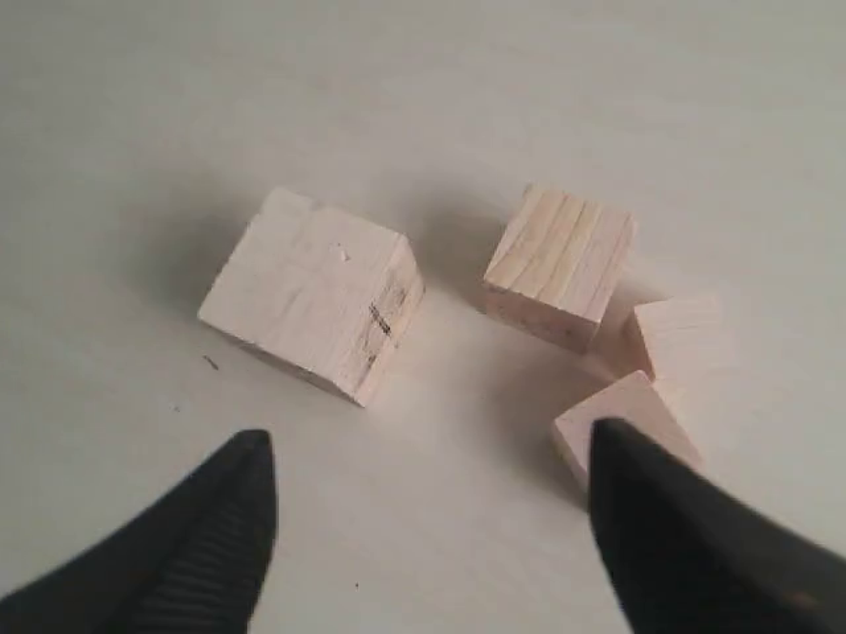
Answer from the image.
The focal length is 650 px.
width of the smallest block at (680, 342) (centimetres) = 4.4
